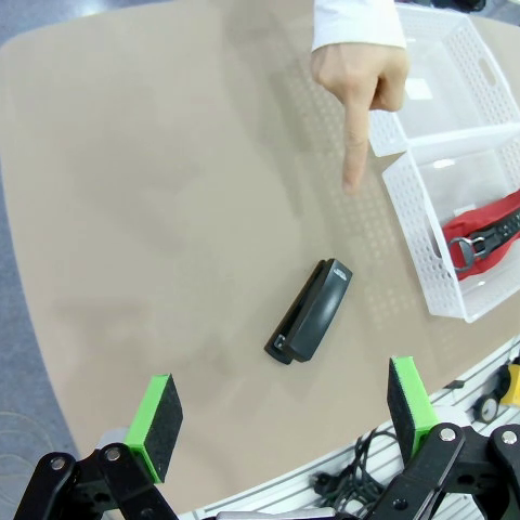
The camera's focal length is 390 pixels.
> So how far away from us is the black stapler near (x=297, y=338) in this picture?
Around 364 millimeters.
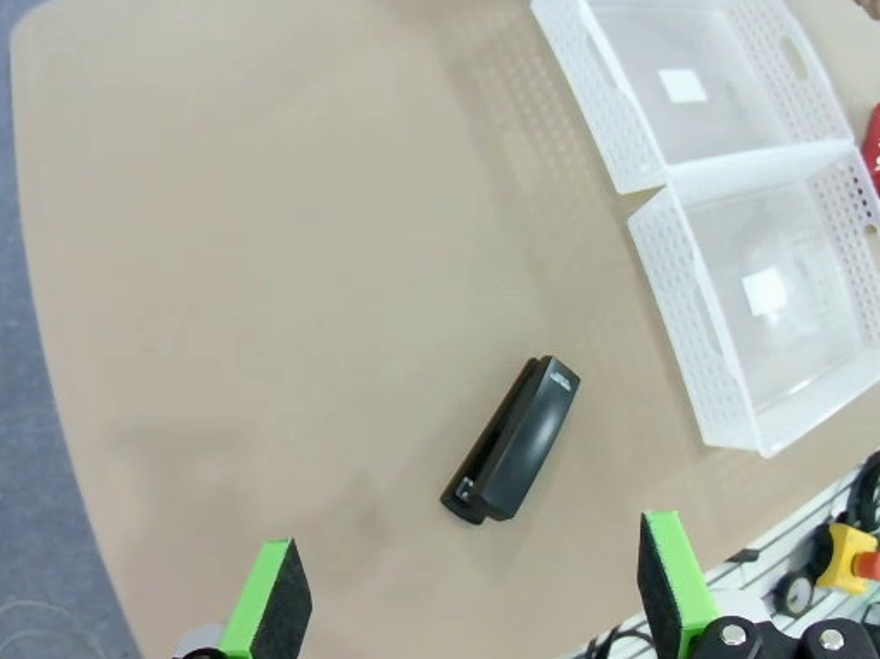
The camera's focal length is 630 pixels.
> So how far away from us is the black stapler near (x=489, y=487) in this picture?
Around 365 millimeters.
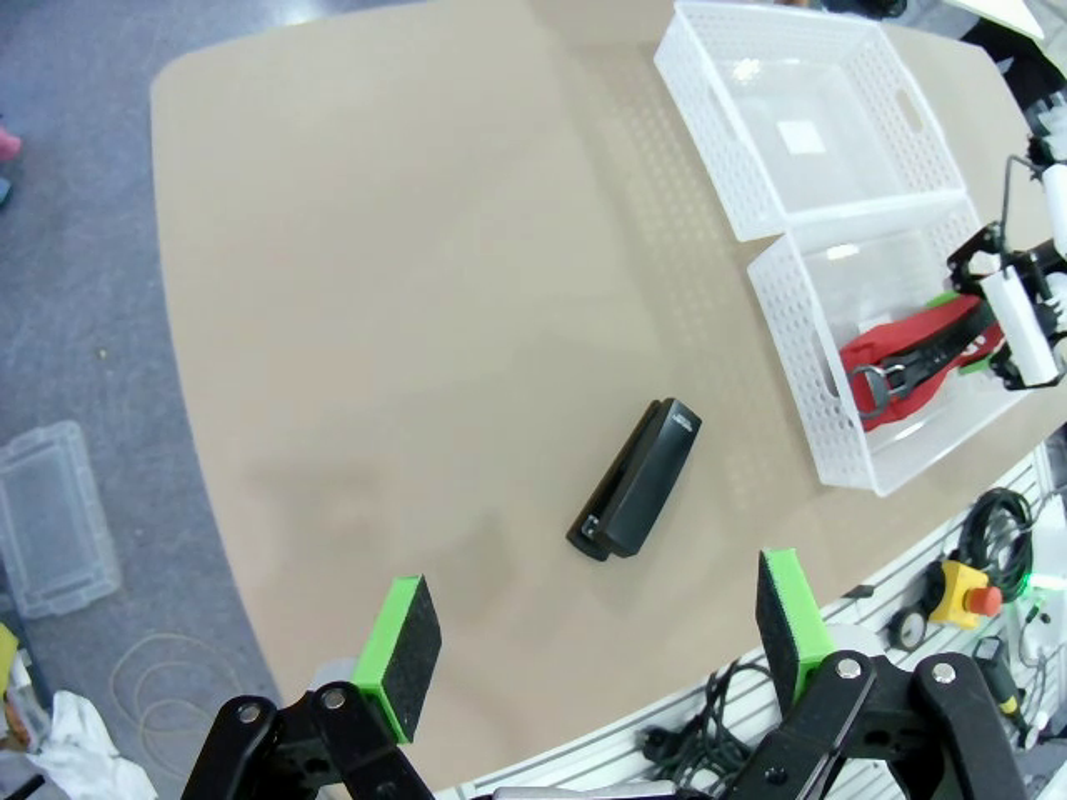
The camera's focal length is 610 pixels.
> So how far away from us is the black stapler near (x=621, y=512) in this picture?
Around 369 millimeters.
